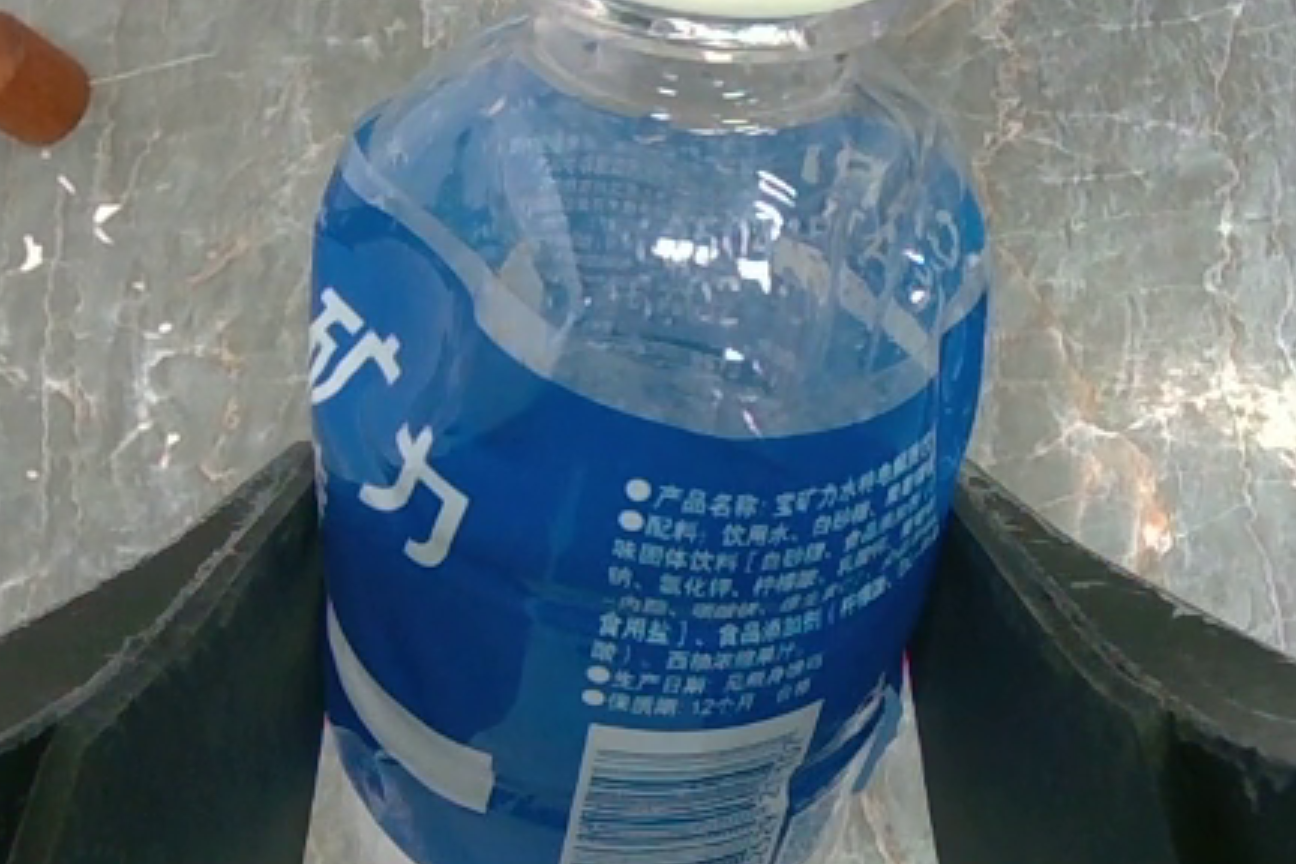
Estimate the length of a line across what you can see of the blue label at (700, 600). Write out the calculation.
Physical span ≈ 5.4 cm
Edge pixels: (325, 529), (905, 640)
Span in pixels = √((905 - 325)² + (640 - 529)²) = 591 px
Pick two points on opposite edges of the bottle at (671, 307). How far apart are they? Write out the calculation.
Physical span ≈ 6.0 cm
Edge pixels: (310, 307), (982, 307)
Span in pixels = 982 - 310 = 672 px
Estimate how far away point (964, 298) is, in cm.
11.3
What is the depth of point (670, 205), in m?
0.097
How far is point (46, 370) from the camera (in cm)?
35.6
